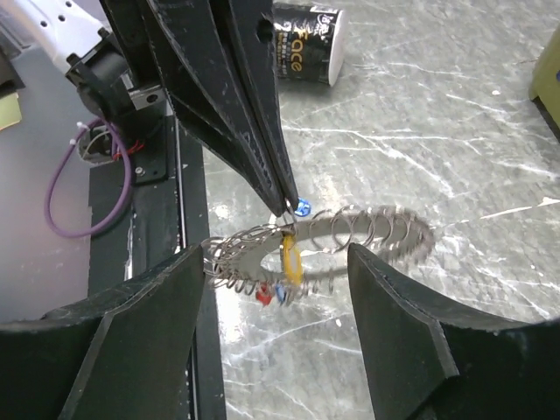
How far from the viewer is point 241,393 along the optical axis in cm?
35.7

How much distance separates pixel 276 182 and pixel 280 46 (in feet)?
1.211

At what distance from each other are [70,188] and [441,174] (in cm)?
51.1

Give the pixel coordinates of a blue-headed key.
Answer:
(280,293)

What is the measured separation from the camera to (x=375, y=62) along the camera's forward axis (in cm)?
53.9

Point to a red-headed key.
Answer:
[261, 297]

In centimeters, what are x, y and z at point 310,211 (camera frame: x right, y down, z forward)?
(3.0, 0.4, 43.8)

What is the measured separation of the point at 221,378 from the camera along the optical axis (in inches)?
14.40

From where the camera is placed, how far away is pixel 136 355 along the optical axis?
0.272ft

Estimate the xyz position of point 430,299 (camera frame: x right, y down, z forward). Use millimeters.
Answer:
(36, 23, 86)

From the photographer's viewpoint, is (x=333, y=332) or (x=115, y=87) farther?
(x=115, y=87)

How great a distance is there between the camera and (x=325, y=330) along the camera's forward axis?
0.375 meters

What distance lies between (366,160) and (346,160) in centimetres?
2.6

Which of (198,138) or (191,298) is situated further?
(198,138)

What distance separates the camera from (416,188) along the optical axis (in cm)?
43.8

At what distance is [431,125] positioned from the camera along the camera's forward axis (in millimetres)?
477

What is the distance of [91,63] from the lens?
0.381m

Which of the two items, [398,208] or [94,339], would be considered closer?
[94,339]

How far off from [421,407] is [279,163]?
0.109 meters
